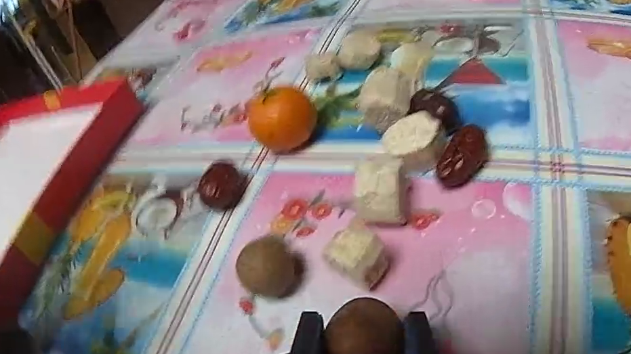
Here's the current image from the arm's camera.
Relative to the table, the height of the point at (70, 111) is 0.02 m.
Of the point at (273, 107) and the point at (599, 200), the point at (273, 107) is higher.
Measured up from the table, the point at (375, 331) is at 0.03 m.
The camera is 0.13 m above the table.
